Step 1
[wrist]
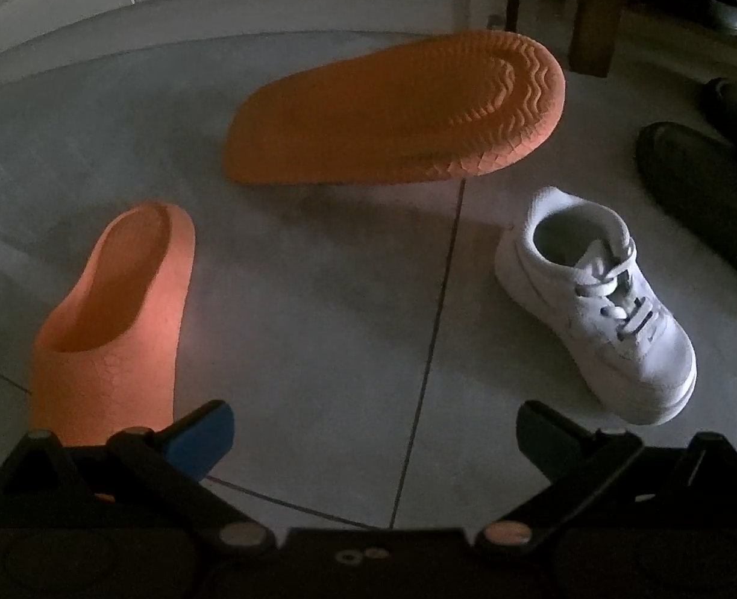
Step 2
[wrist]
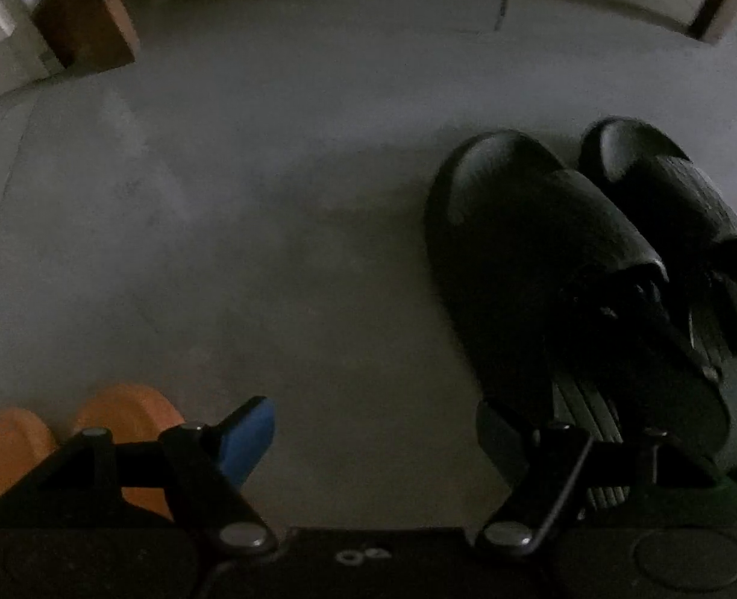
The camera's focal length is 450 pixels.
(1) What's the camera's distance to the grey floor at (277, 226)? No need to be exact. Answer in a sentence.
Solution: In camera coordinates, the grey floor at (277, 226) has a depth of 29 centimeters.
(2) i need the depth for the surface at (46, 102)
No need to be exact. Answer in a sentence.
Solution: In this image, the depth of the surface at (46, 102) is roughly 35 centimeters.
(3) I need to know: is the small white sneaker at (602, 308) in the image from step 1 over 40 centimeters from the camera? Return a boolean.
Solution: False
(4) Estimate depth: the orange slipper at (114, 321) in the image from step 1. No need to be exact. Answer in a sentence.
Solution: The estimated depth of the orange slipper at (114, 321) in the image from step 1 from the camera is 26 centimeters.
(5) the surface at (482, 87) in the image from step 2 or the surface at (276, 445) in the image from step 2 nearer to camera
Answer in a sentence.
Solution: Of the surface at (482, 87) in the image from step 2 and the surface at (276, 445) in the image from step 2, nearest the camera position is the surface at (276, 445) in the image from step 2.
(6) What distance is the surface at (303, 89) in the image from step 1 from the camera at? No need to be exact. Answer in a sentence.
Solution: The surface at (303, 89) in the image from step 1 is at a depth of 30 centimeters.
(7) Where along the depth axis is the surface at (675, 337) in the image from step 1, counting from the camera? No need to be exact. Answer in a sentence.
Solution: The surface at (675, 337) in the image from step 1 appears at a camera distance of 21 centimeters.
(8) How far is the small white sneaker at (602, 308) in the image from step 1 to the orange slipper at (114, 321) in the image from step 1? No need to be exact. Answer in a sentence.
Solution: From the small white sneaker at (602, 308) in the image from step 1 to the orange slipper at (114, 321) in the image from step 1 it is 29 centimeters.
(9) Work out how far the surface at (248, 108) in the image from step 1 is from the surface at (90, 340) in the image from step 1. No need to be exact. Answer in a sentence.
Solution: As the crow flies, the surface at (248, 108) in the image from step 1 to the surface at (90, 340) in the image from step 1 is 21 centimeters.
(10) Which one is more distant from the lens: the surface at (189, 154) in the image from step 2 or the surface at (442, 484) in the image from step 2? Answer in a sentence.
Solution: Of the pair the surface at (189, 154) in the image from step 2 and the surface at (442, 484) in the image from step 2, the one farther out is the surface at (189, 154) in the image from step 2.
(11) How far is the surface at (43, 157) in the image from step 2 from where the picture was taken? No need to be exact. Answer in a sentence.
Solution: The surface at (43, 157) in the image from step 2 has a depth from the camera of 32 centimeters.
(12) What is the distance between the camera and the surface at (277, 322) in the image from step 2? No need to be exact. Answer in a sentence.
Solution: From where the picture was taken, the surface at (277, 322) in the image from step 2 is about 27 centimeters away.
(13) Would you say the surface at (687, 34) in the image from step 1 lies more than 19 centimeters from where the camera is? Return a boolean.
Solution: True
